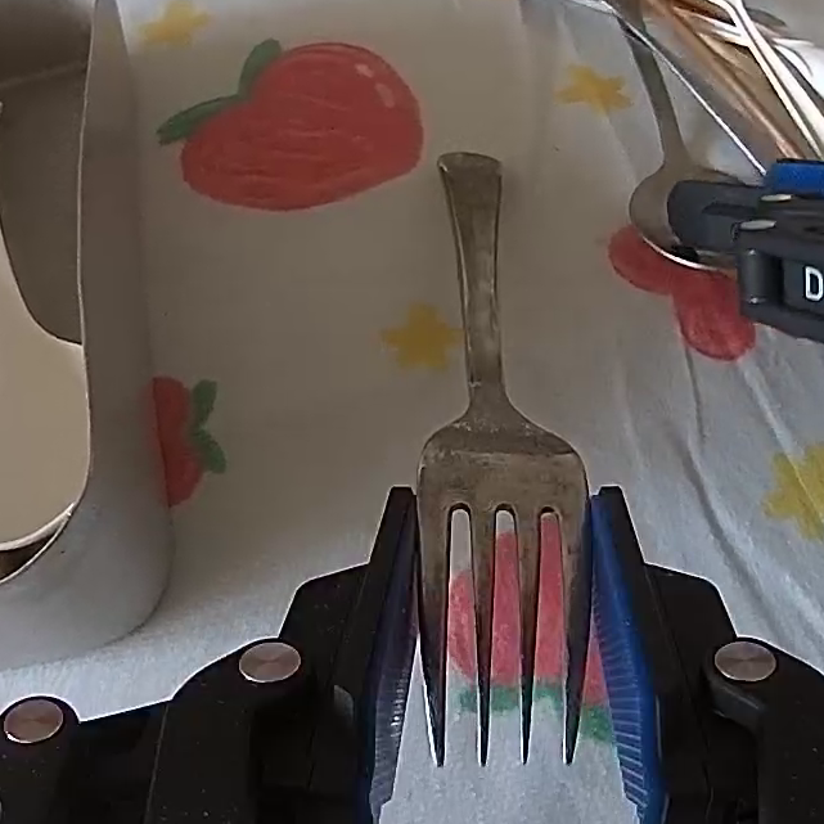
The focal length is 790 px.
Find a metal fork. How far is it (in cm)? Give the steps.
Position in the image: (483, 464)
Edges: (421, 459), (578, 456)
Size in the image = sqrt((578 - 421)^2 + (459 - 456)^2) = 157 px
Physical size ≈ 2.6 cm
Distance = focal length * physical size / size in the image = 790 * 2.6 / 157 = 13.1 cm
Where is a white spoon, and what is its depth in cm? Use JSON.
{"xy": [12, 459], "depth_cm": 14.7}
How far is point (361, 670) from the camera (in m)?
0.079
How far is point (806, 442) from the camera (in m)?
0.192
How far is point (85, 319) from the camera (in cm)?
13.2
